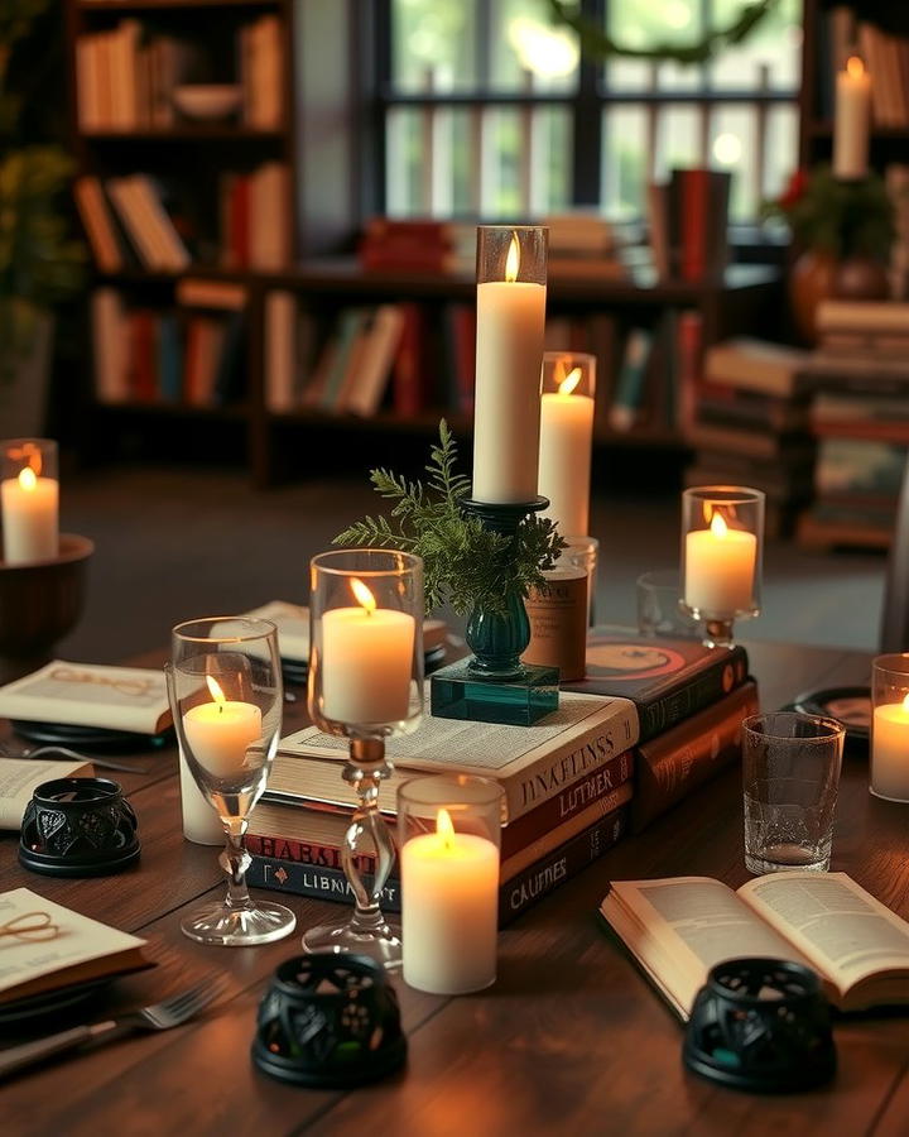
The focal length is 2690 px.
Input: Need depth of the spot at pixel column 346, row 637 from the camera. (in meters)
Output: 1.648 meters
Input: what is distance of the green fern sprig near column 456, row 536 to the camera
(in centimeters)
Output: 184.9 centimeters
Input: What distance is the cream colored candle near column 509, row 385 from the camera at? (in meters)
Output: 1.863 meters
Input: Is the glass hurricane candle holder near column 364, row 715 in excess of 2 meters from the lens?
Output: no
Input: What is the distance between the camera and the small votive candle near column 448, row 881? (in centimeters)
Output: 163.7 centimeters
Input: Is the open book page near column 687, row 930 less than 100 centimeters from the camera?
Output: no
